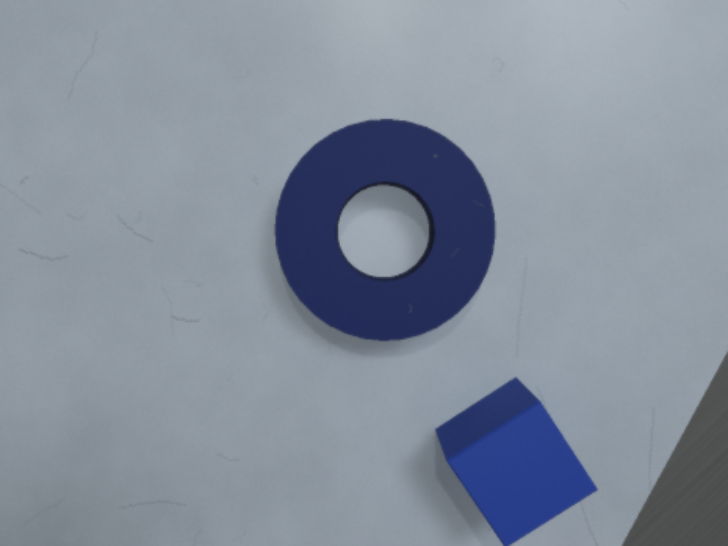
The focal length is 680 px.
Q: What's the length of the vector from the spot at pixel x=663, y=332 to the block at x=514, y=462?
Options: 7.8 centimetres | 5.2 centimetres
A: 7.8 centimetres
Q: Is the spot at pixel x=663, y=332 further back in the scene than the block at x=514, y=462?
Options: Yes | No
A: Yes
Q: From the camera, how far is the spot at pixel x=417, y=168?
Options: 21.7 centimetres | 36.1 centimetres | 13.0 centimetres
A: 21.7 centimetres
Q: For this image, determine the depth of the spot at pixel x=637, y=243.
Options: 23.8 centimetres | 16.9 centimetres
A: 23.8 centimetres
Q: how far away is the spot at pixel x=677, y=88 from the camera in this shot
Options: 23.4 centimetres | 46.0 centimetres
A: 23.4 centimetres
